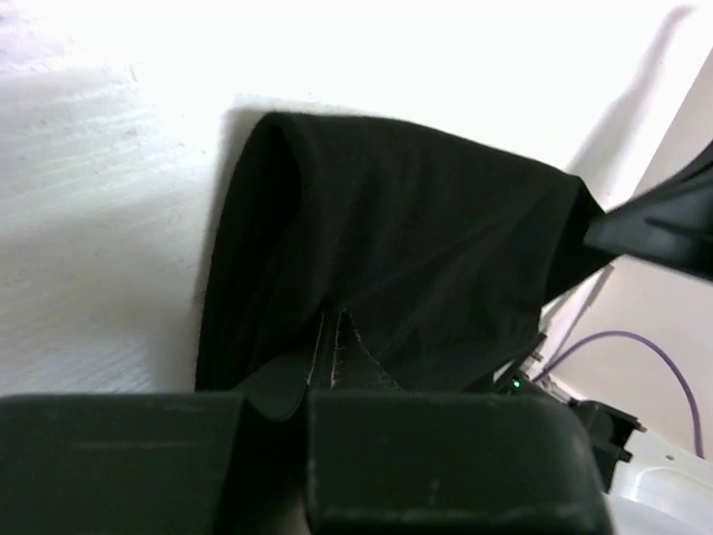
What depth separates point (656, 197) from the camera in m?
0.256

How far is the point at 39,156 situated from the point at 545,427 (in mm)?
79

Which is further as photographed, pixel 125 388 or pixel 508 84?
pixel 508 84

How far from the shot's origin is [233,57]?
3.30 inches

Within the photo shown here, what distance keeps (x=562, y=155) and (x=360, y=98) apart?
199mm

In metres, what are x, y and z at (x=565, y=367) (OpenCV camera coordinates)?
(0.424, 0.186, 0.847)

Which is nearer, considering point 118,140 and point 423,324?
point 118,140

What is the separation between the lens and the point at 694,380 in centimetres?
67.9

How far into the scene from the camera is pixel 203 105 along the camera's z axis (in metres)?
0.084

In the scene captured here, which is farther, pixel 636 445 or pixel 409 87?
pixel 636 445

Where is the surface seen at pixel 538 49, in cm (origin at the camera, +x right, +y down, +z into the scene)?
(7.6, -8.9, 17.3)

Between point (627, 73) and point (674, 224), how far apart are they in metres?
0.103

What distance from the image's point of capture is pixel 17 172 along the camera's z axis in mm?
68

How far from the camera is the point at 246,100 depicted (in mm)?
90

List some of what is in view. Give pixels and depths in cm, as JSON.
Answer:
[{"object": "clothing", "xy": [390, 256], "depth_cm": 15.7}]

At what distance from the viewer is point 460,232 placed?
19.2cm

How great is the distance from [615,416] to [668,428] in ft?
1.237

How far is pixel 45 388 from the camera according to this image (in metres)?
0.091
